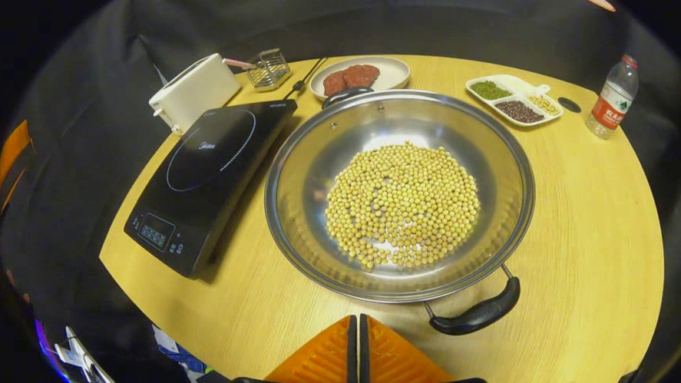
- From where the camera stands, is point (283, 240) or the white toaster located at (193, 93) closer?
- point (283, 240)
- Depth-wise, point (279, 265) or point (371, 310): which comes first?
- point (371, 310)
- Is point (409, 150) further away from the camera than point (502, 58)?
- no
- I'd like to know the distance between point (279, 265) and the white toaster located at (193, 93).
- about 0.534 m
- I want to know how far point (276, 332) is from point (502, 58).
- about 0.764 m
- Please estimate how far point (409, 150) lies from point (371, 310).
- about 0.223 m
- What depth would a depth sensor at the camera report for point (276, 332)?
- about 0.226 m
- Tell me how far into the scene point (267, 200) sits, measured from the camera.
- about 0.248 m
